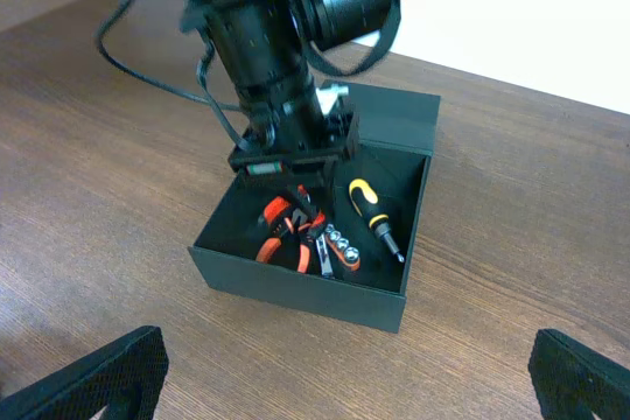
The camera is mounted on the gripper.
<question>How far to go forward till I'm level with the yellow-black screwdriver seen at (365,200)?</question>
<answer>34.0 cm forward.</answer>
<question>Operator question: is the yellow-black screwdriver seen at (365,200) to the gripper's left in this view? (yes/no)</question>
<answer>no</answer>
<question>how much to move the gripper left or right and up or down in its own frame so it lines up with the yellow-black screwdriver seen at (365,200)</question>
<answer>1.9 cm right, 10.5 cm down.</answer>
